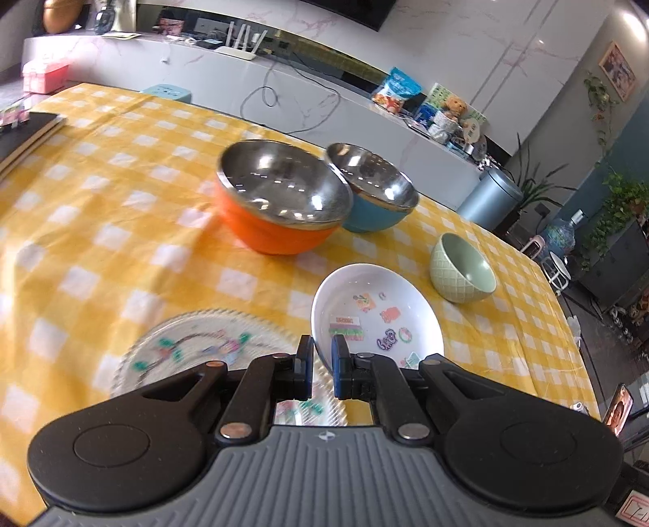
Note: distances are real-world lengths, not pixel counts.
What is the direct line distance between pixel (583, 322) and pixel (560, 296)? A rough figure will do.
roughly 16 inches
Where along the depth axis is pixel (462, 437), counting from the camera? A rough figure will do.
I'd say 2 inches.
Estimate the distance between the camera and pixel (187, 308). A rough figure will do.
Looks like 8 inches.
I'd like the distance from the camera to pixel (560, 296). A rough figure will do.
72 inches, roughly.
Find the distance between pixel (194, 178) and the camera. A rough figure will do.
Its depth is about 12 inches.
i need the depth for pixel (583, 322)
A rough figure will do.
Around 72 inches.
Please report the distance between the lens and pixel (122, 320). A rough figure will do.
The depth is 7 inches.
